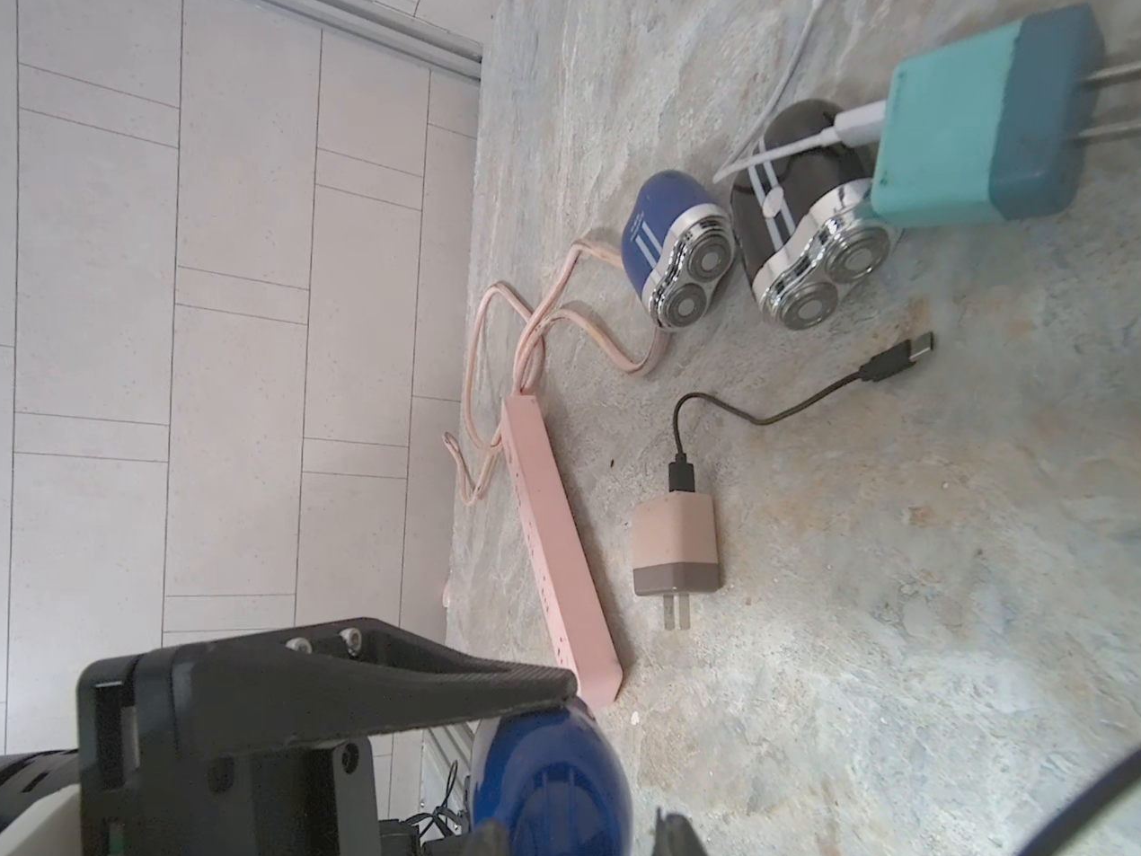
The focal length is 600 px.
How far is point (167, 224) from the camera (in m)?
0.64
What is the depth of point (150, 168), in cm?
63.3
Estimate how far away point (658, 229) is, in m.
0.29
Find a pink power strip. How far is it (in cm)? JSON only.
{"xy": [585, 649], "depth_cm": 36.3}
